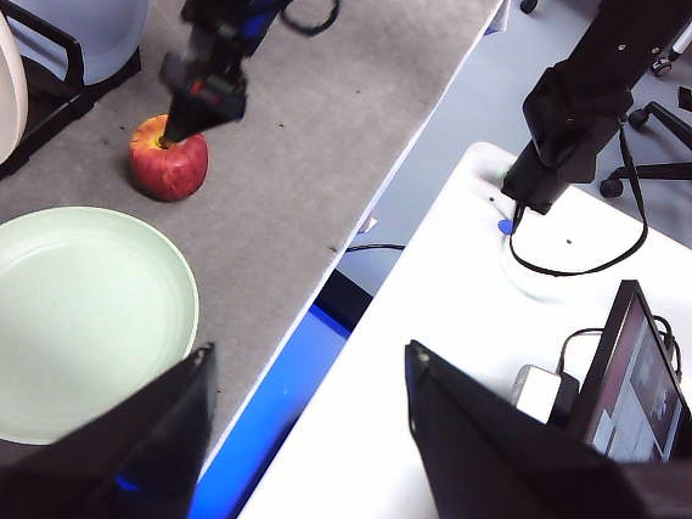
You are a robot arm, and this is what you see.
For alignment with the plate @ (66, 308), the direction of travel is left.
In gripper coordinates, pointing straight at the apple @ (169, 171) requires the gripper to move down.
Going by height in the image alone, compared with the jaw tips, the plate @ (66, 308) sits higher.
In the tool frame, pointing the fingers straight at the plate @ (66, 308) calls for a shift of 0.20 metres to the left and 0.14 metres down.
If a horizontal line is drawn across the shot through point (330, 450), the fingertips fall above it.
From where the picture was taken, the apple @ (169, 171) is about 0.49 metres away.
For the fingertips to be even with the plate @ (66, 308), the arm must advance 0.31 metres.
